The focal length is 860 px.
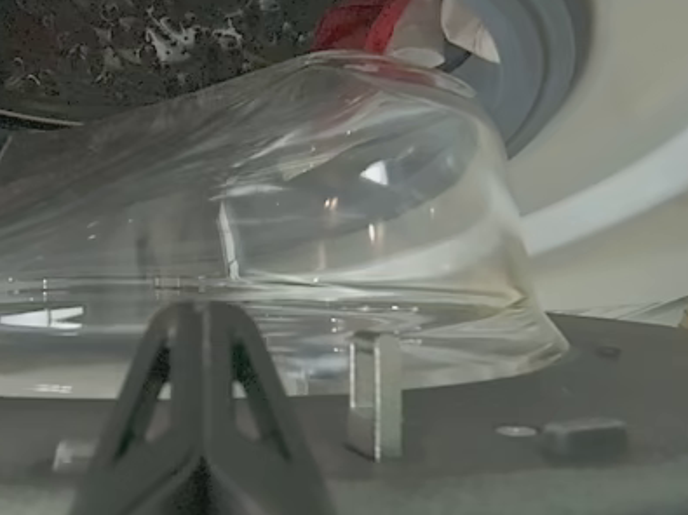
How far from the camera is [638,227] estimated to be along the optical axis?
1.404 ft

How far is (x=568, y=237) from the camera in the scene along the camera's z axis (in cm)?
42.0

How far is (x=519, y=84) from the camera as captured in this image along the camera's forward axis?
30.1cm

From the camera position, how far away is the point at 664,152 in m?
0.366

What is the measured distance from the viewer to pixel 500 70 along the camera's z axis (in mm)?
296
